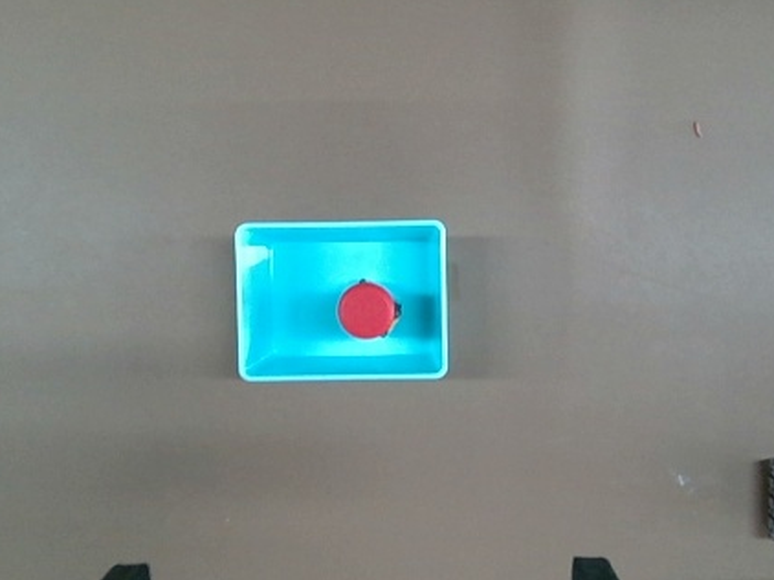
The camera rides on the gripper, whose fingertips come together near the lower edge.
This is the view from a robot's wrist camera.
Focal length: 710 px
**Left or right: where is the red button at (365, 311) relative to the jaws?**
For the red button at (365, 311), it's left.

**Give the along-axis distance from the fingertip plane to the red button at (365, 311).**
319 mm along the approach axis.

